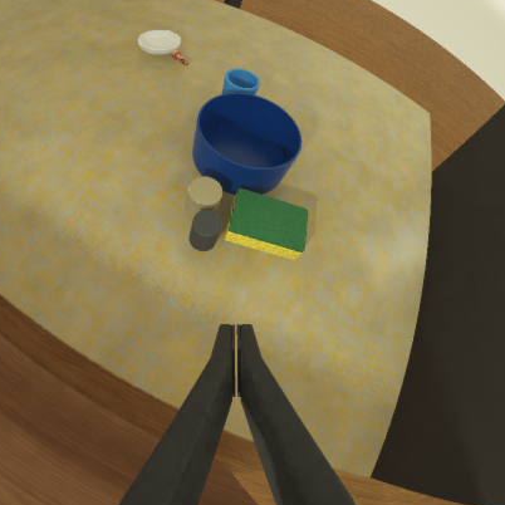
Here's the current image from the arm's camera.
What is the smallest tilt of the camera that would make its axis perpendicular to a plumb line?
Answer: 62°
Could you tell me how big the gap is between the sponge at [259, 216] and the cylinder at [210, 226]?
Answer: 0.4 in
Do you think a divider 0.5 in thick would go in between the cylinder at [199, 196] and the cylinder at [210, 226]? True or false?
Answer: false
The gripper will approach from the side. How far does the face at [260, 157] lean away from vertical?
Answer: 90°
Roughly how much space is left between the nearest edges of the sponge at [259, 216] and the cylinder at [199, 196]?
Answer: 0.7 in
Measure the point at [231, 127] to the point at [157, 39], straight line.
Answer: 11.7 in
